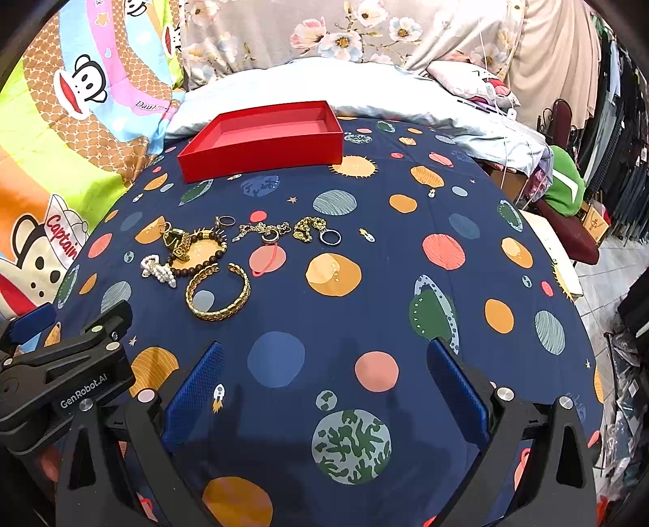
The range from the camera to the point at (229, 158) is 30.9cm.
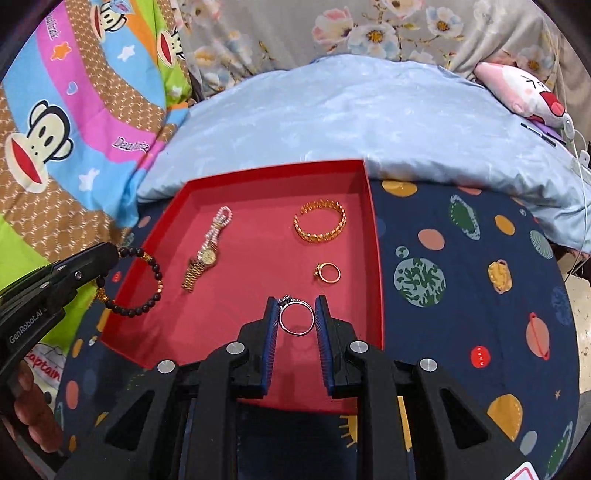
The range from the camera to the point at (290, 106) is 45.8cm.
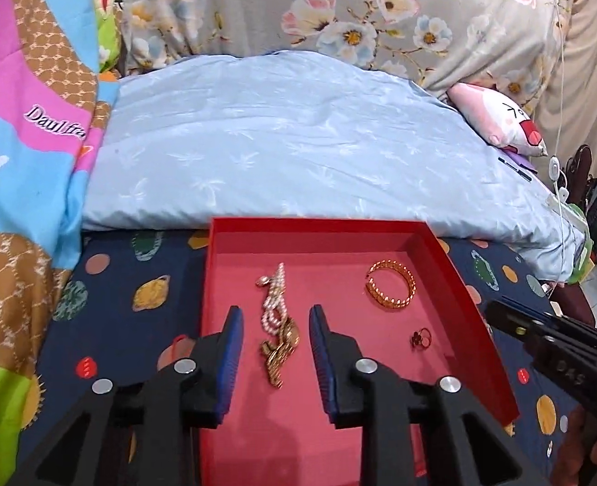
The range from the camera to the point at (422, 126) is 67.7cm.
